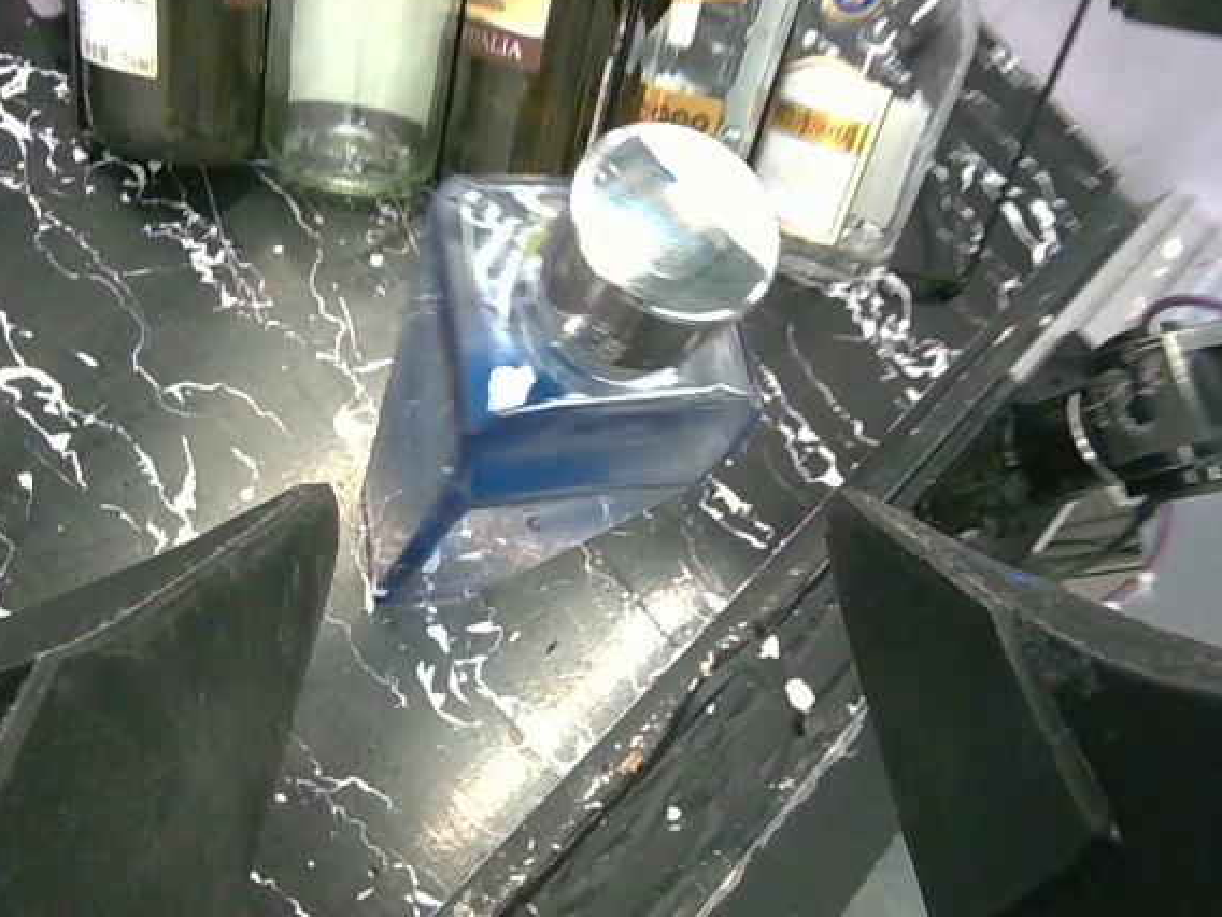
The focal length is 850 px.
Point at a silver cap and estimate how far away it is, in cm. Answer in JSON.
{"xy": [668, 244], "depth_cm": 12.5}
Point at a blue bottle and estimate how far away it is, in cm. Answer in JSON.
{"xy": [573, 384], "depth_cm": 14.5}
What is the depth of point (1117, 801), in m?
0.070
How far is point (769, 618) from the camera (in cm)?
45.0
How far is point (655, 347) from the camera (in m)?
0.132
